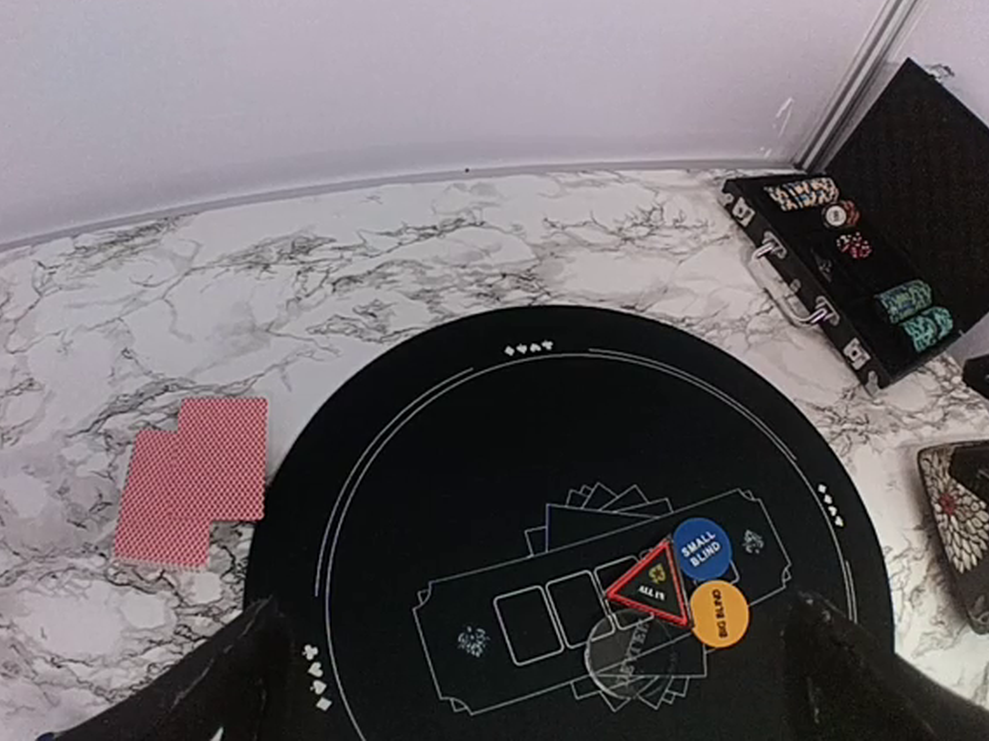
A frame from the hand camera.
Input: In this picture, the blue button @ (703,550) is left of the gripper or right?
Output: right
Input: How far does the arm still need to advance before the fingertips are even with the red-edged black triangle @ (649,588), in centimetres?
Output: 19.9 cm
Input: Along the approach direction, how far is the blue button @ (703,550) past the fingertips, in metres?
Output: 0.229 m
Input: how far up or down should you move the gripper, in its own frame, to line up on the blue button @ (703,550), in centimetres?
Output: 21.6 cm down
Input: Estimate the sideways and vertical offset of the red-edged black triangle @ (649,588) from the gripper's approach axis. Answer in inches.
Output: 3.1 in to the right / 8.7 in down
